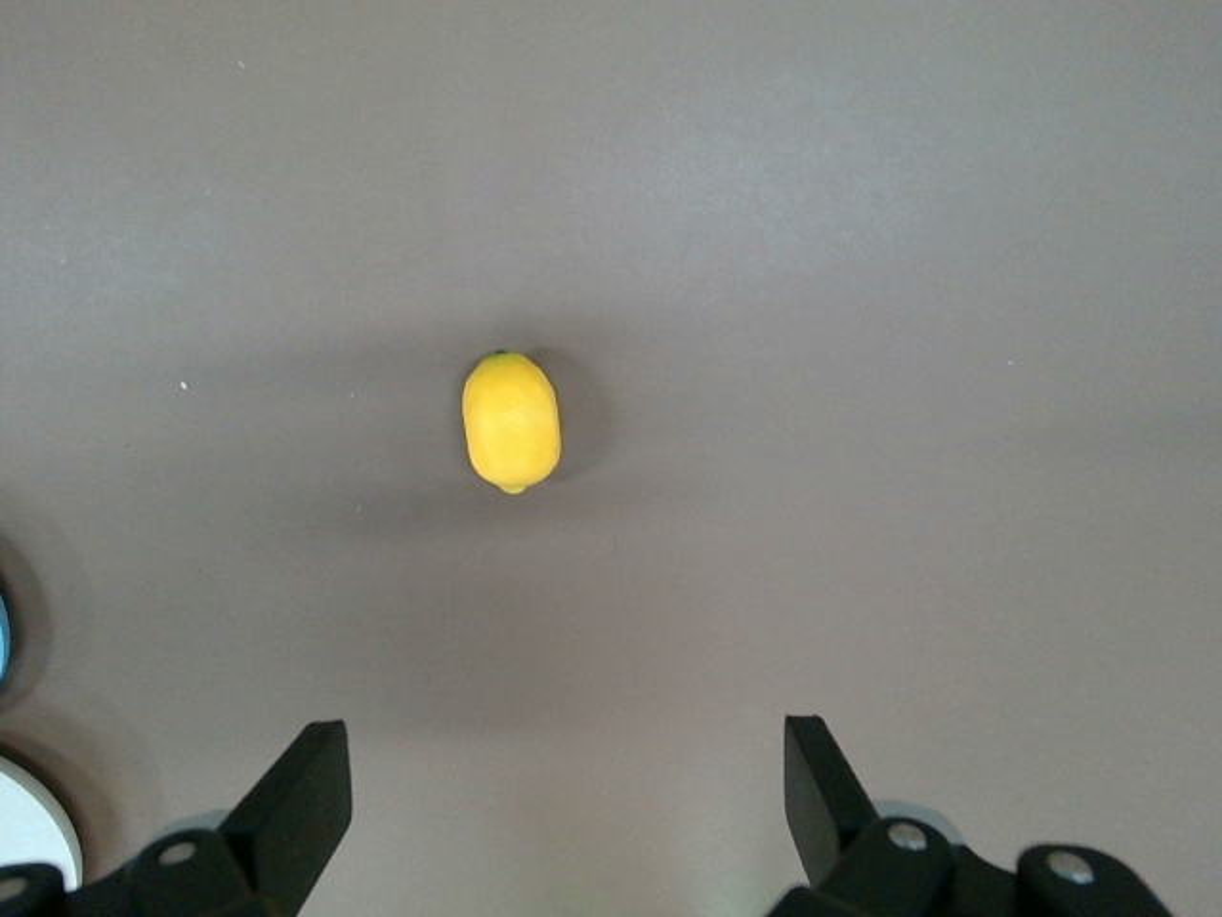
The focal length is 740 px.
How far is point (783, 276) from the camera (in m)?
0.478
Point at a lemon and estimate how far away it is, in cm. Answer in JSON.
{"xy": [510, 415], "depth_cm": 44.8}
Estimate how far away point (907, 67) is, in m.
0.442
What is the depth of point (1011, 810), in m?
0.581
